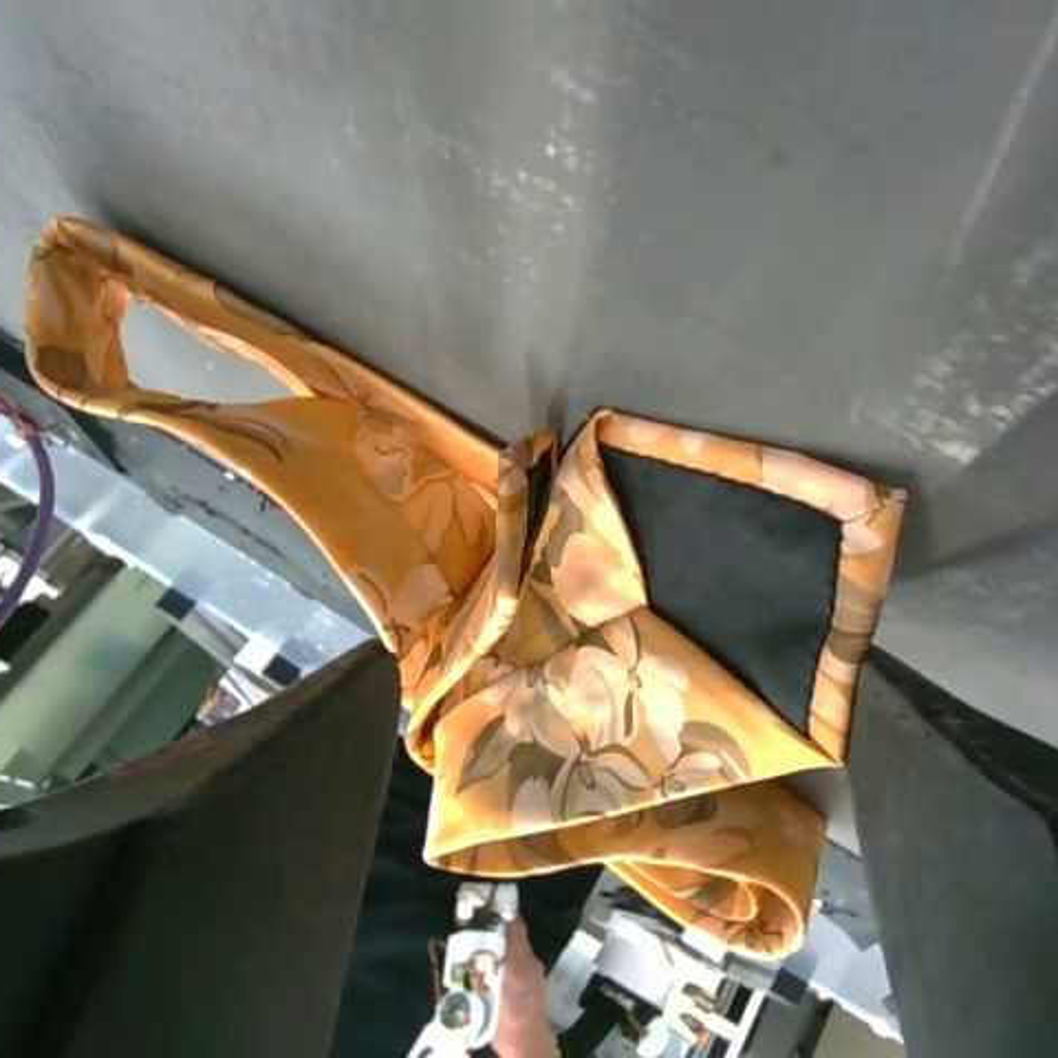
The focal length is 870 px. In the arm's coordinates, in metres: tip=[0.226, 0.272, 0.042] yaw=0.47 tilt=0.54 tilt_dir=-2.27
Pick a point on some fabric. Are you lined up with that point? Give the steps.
Fabric: pixel (627, 618)
Spot straight below the gripper: (656, 589)
Offset right in the picture ≈ -0.004 m
Offset up in the picture ≈ -0.009 m
Picture right, in the arm's axes = (cos(yaw), sin(yaw)) = (cos(0.47), sin(0.47)) = (0.892, 0.453)
Picture up, in the arm's axes = (-sin(yaw), cos(yaw)) = (-0.453, 0.892)
Move = offset right × picture right + offset up × picture up = -0.004 × (0.892, 0.453) + (-0.009) × (-0.453, 0.892) = (0.001, -0.010) m
New position = tip + move = (0.226, 0.272) + (0.001, -0.010) = (0.227, 0.262) m
Distance to move = √(0.001² + (-0.010)²) = 0.010 m
Lined up (within 0.02 m)? 0.010 < 0.02, so yes
